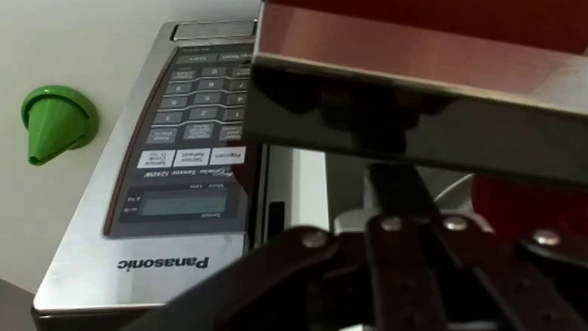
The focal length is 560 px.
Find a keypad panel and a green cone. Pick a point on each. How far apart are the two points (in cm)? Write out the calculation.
Keypad panel: pixel (185, 137), depth ≈ 31.8 cm
Green cone: pixel (55, 121), depth ≈ 50.0 cm
Difference in the image plane ≈ 15.3 cm
Depth difference = 50.0 - 31.8 = 18.2 cm
Distance = √(difference in the image plane² + depth difference²) = √(15.3² + 18.2²) = 23.8 cm
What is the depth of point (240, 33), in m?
0.422
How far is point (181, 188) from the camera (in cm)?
28.3
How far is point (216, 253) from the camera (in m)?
0.243
